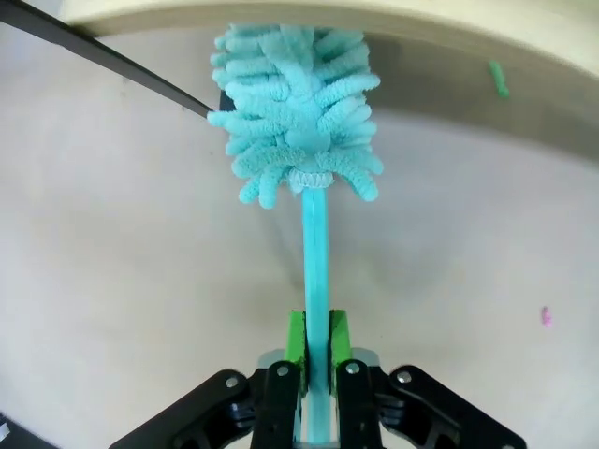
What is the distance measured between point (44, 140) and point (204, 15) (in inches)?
10.62

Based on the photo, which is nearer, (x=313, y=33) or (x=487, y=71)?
(x=313, y=33)

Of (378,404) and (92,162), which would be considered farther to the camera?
(92,162)

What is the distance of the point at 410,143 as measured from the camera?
0.214 metres

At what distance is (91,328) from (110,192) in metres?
0.126

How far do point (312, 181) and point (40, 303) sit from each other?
1.007ft

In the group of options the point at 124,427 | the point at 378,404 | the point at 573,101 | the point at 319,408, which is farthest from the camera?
the point at 124,427

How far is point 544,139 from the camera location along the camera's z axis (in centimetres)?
20.4

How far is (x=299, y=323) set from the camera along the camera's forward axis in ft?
0.428

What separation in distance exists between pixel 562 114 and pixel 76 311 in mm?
447

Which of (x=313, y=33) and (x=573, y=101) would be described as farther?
(x=573, y=101)

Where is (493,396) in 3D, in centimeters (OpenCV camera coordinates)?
(17.0, 14.3, 23.7)

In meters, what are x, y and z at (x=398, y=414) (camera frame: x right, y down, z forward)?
(0.032, 0.058, 0.094)

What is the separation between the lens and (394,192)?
220mm

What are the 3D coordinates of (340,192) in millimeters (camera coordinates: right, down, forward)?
(27, -27, 222)

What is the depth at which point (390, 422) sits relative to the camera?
97 millimetres

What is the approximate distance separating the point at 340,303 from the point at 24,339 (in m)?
0.337

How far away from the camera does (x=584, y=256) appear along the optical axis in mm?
213

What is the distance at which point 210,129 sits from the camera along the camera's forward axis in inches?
8.70

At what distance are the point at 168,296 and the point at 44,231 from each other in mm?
140

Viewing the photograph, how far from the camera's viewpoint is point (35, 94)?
227 mm

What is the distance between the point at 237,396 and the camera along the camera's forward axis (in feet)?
0.306

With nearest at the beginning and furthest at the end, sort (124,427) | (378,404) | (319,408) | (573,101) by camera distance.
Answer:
(378,404)
(319,408)
(573,101)
(124,427)
